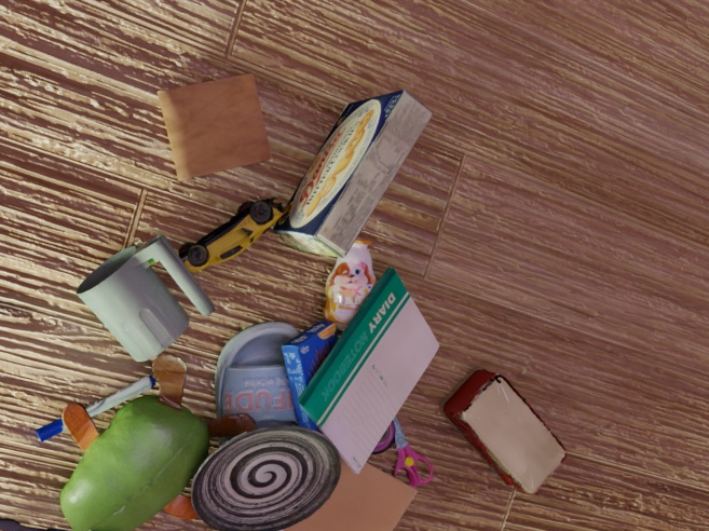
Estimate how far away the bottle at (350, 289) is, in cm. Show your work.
Opposite edges: (370, 244), (323, 316)
True span across the view ≈ 10.3 cm
Span in the image = √((370 - 323)² + (316 - 244)²) = 86 px
Focal length ≈ 990 px
Distance = focal length · true span / span in the image = 990 · 10.3 / 86 = 118.6 cm
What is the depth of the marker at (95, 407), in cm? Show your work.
Opposite edges: (36, 437), (154, 379)
True span across the view ≈ 15.1 cm
Span in the image = √((154 - 36)² + (437 - 379)²) = 131 px
Distance = focal length · true span / span in the image = 990 · 15.1 / 131 = 114.1 cm
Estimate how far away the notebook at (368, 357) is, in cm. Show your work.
Opposite edges: (389, 268), (355, 471)
True span across the view ≈ 24.9 cm
Span in the image = √((389 - 355)² + (471 - 268)²) = 206 px
Distance = focal length · true span / span in the image = 990 · 24.9 / 206 = 119.7 cm
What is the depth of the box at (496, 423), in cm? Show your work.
Opposite edges: (464, 380), (551, 475)
True span across the view ≈ 17.1 cm
Span in the image = √((551 - 464)² + (475 - 380)²) = 129 px
Distance = focal length · true span / span in the image = 990 · 17.1 / 129 = 131.2 cm
